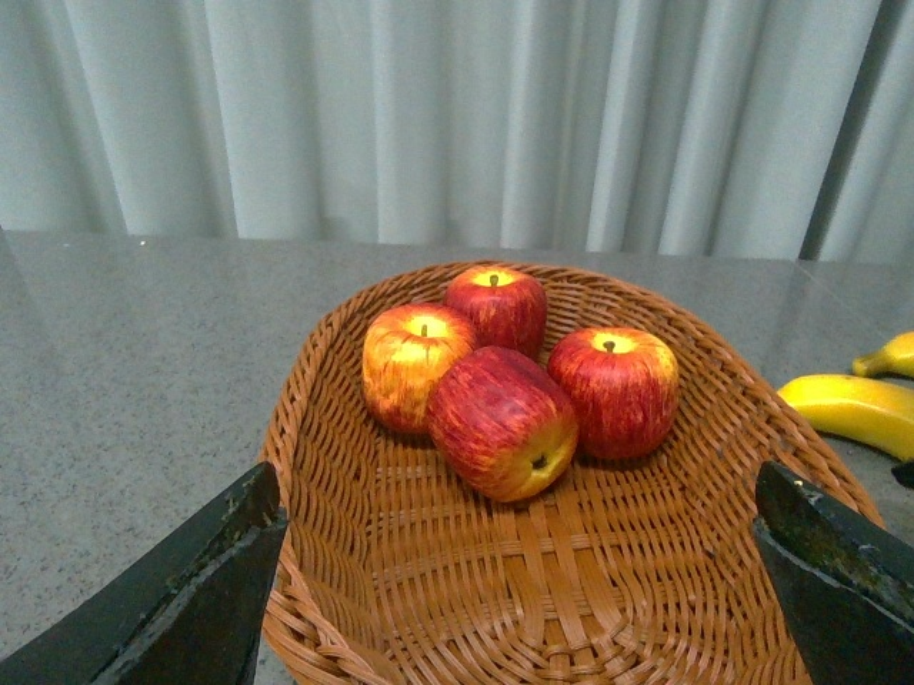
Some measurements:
(1) by how far is the basket @ (570,598) above or below the gripper axis in the wrist cam image
A rough figure will do. Tell me briefly.
Solution: Estimate: 14 cm down.
(2) hand lined up w/ the apples @ (500,421) to within 5 cm?
Solution: No.
(3) In the direction the gripper is pointing, how far off is the basket @ (570,598)? A rough figure will do. Tell me briefly.
Solution: Something like 8 cm.
(4) What's the left-right separation from the fingertips to the basket @ (570,598)? A rough figure will do. Tell me briefly.
Solution: About 4 cm right, I think.
